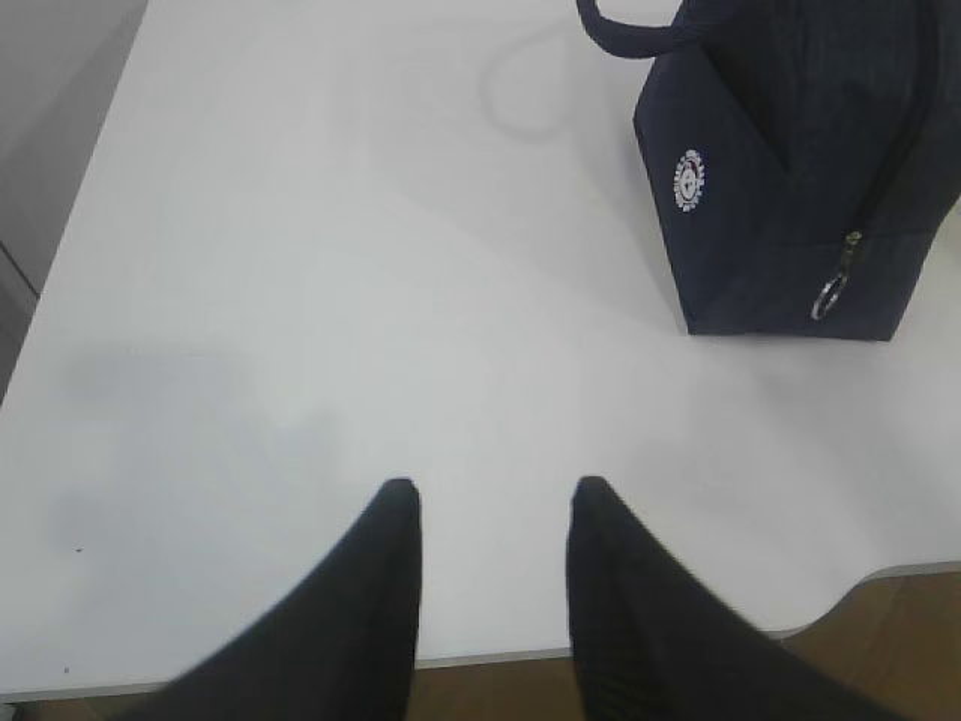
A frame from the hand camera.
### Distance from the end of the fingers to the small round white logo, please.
I estimate 34 cm.

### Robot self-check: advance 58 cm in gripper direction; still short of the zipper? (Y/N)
N

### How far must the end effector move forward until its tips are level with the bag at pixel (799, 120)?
About 22 cm, forward only.

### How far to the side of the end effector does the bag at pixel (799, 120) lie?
Close to 13 cm right.

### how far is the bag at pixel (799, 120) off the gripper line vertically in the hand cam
Should be 5 cm up.

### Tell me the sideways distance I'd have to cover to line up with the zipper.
From here, 17 cm right.

